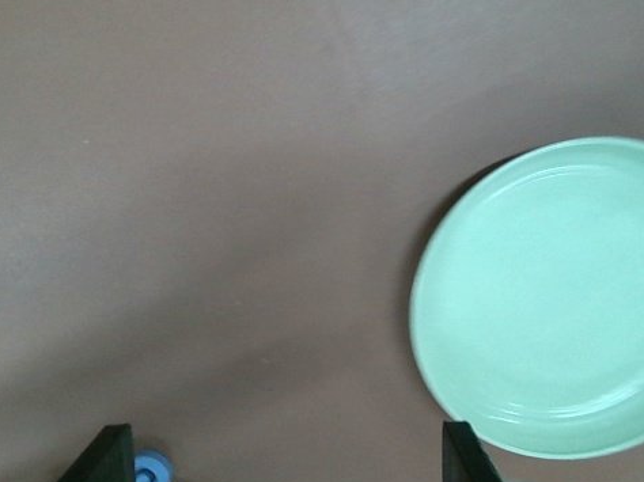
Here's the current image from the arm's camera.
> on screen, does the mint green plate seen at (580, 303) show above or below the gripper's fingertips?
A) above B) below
A
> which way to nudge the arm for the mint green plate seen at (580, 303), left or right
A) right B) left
A
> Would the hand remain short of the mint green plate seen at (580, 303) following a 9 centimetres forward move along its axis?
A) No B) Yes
B
